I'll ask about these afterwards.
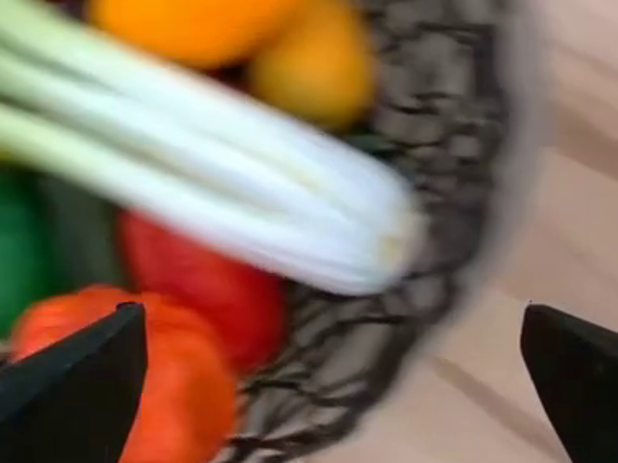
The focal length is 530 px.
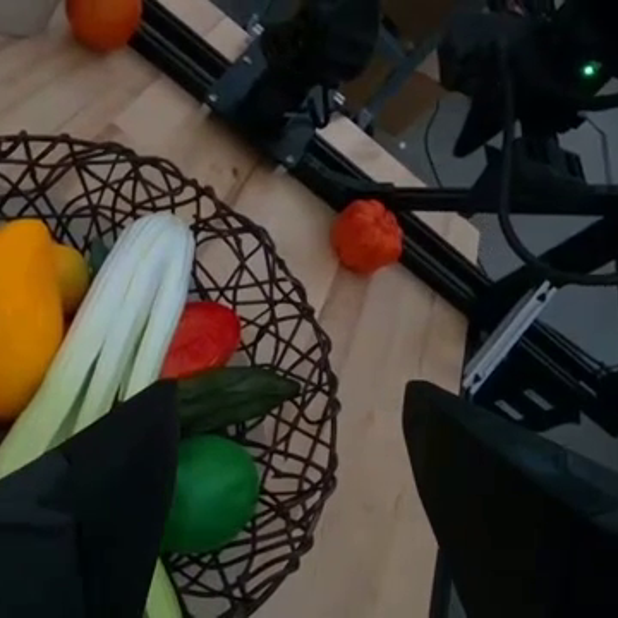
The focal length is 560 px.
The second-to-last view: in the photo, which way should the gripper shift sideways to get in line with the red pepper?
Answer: left
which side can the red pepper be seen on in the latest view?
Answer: left
